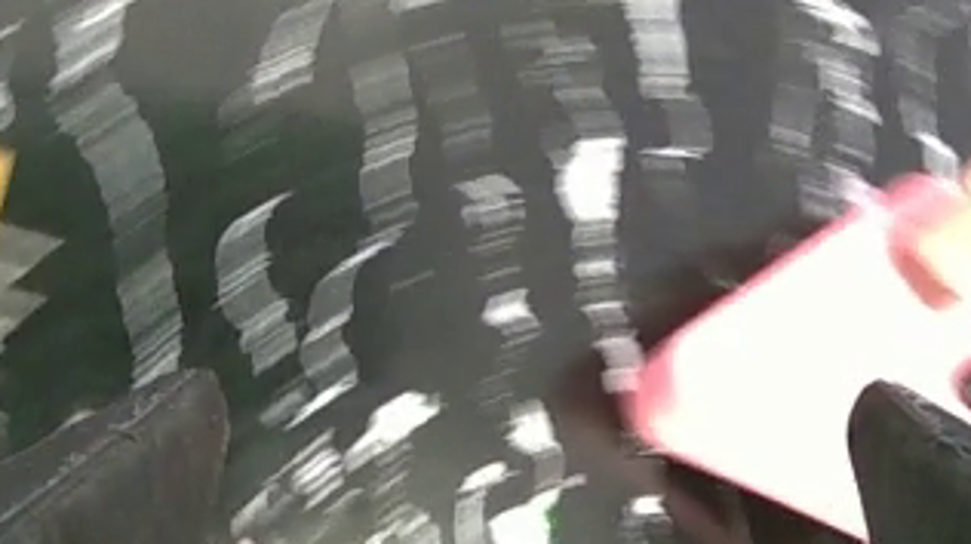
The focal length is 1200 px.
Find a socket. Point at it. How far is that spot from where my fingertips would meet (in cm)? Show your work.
Where the fingertips would meet: at (539, 422), depth ≈ 14.9 cm
Socket: at (825, 364), depth ≈ 35.4 cm
Forward = object depth − fingertip depth = 35.4 − 14.9 = 20.5 cm
Right of the fingertips ≈ 8.2 cm
Down from the fingertips ≈ 1.0 cm
Straight-line distance = √(forward² + right² + down²) = √(20.5² + 8.2² + 1.0²) = 22.1 cm
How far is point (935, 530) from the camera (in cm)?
12.1
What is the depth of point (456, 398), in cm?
32.4
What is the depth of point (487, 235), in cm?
34.2
